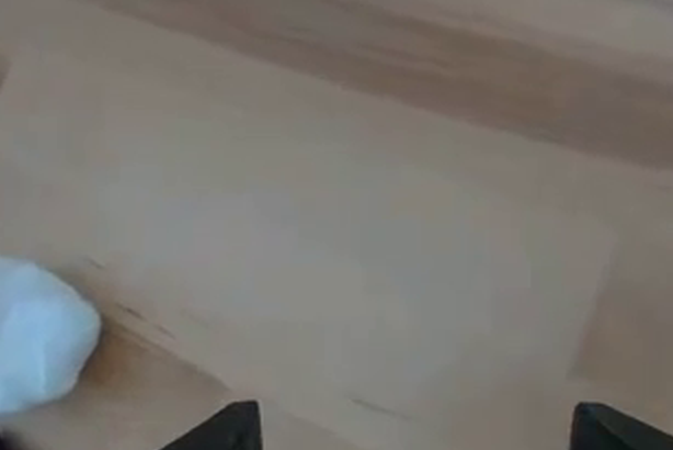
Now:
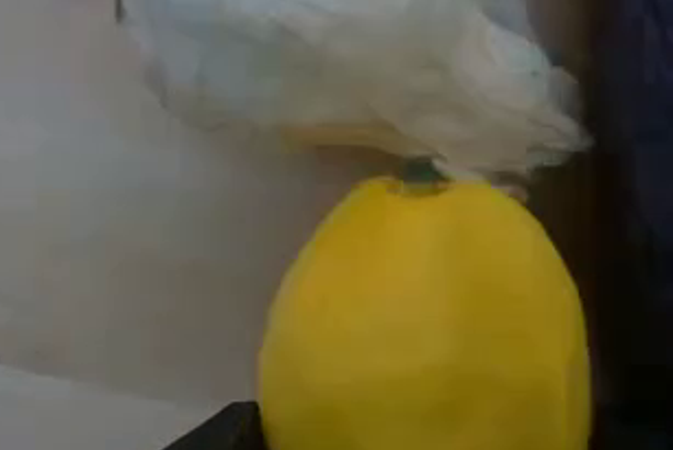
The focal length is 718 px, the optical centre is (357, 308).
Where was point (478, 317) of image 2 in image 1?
out of view
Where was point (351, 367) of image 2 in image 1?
out of view
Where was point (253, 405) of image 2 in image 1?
on the gripper
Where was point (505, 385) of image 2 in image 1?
out of view
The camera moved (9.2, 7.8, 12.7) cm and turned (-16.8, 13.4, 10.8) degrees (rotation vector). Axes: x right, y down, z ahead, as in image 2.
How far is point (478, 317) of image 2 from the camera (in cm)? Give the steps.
Same point in image 1: out of view, so can't triangulate
Depth: about 8.7 cm
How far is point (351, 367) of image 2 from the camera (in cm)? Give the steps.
Same point in image 1: out of view, so can't triangulate
Depth: about 9.0 cm
